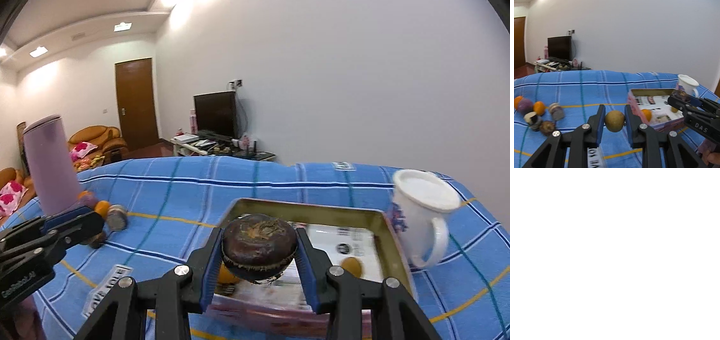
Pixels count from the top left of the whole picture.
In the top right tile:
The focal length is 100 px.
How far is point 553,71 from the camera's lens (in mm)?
1450

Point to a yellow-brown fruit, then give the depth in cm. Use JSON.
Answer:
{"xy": [614, 121], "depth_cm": 10.3}

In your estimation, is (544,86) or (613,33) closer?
(544,86)

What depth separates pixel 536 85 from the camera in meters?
0.250

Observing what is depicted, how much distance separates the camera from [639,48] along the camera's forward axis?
1.206 metres

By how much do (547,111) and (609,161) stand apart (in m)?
0.208

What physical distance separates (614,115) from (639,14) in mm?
1342

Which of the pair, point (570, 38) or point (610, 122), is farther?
point (570, 38)

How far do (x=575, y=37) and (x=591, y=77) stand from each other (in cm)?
155.2

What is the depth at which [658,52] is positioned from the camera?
1.135m

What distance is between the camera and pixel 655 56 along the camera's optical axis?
3.820 feet

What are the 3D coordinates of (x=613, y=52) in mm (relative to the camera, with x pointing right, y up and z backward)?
(-51, 453, -1359)

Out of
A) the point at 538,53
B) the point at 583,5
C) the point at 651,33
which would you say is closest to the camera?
the point at 651,33

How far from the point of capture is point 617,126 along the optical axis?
0.334 ft

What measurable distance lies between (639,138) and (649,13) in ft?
4.473

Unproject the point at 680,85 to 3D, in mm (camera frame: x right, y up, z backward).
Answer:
(243, -6, -320)

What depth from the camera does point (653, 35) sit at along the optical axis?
1.072 meters

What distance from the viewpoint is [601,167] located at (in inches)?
4.76
